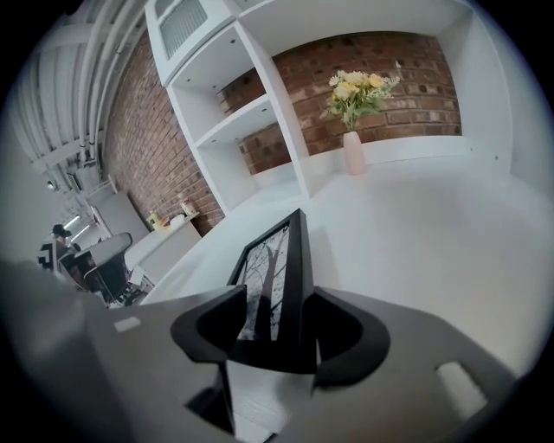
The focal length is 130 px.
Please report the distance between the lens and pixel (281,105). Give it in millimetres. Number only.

224

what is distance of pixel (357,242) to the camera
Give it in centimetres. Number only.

15.5

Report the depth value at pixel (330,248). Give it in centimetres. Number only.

16.6

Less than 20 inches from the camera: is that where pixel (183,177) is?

No.

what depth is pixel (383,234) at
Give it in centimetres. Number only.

14.6

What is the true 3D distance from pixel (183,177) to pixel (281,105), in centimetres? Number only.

89.6

